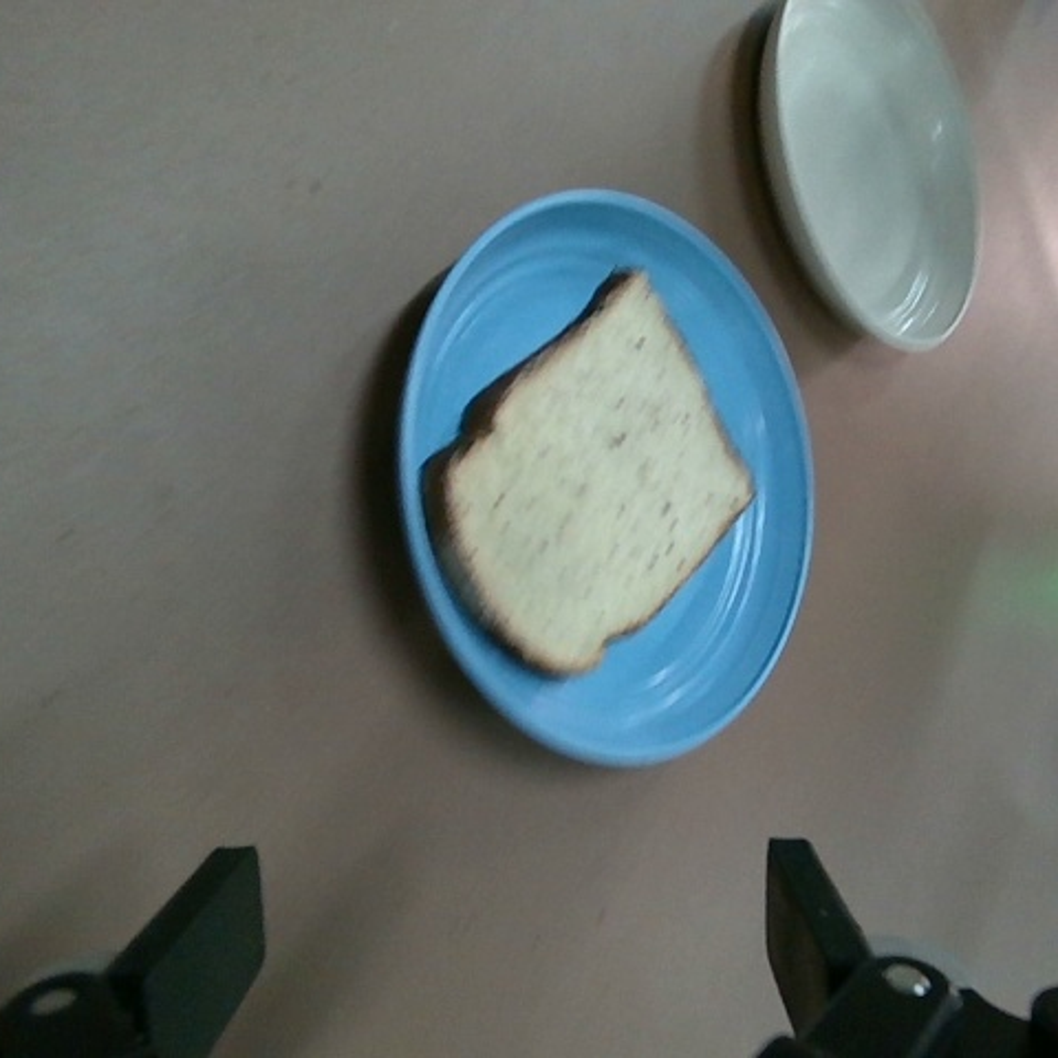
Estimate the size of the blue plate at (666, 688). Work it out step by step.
True size ~ 20.1 cm
Edge pixels: (606, 192), (606, 763)
Size in the image = 763 - 192 = 571 px
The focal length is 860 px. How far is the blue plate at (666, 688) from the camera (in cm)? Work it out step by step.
Depth = focal length * true size / size in the image = 860 * 20.1 / 571 = 30.3 cm
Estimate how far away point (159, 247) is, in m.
0.229
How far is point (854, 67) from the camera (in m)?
0.464
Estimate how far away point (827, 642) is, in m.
0.425
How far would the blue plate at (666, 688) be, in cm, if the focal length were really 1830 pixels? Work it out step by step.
Depth = focal length * true size / size in the image = 1830 * 20.1 / 571 = 64.4 cm
